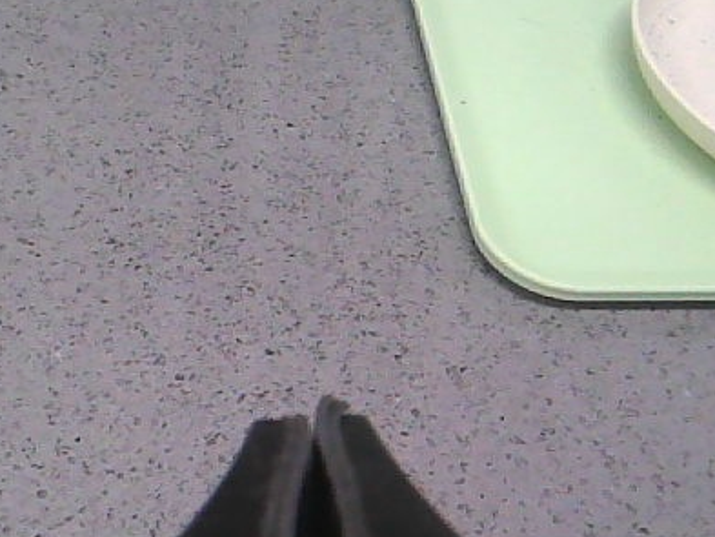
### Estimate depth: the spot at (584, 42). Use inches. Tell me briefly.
17.6 inches or so.

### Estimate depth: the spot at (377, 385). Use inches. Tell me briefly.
11.9 inches or so.

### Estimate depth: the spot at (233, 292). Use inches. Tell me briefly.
12.5 inches or so.

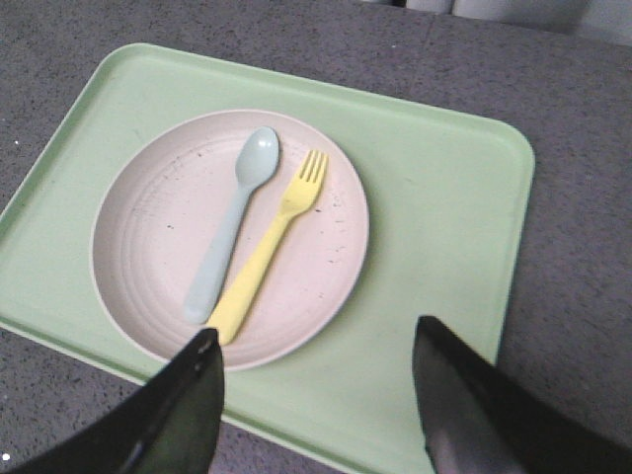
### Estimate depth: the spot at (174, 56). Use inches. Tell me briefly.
17.4 inches or so.

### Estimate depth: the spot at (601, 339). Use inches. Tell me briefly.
12.3 inches or so.

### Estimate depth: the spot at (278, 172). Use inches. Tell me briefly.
14.9 inches or so.

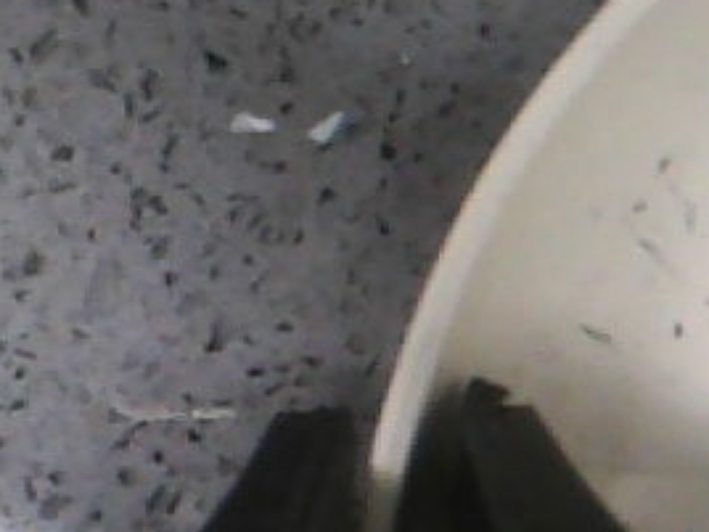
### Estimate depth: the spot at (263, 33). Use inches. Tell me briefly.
5.5 inches or so.

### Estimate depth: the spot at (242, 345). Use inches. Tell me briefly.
5.4 inches or so.

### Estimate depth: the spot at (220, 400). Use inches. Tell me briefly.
5.4 inches or so.

